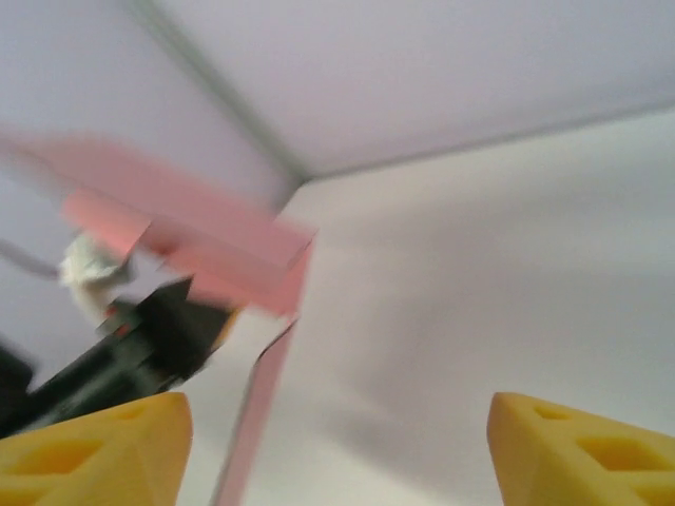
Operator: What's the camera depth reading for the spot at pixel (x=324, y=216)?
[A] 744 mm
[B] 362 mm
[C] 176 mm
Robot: [A]
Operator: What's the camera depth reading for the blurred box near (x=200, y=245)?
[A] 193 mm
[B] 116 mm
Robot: [A]
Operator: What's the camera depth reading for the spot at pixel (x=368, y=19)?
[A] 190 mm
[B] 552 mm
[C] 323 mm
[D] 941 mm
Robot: [B]
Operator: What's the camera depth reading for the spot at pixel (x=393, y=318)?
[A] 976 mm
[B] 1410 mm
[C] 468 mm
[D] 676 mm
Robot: [C]
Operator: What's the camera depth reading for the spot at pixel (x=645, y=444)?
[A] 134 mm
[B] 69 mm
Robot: [B]
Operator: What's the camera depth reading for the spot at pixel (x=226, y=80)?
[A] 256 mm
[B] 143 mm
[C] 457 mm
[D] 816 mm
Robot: [D]
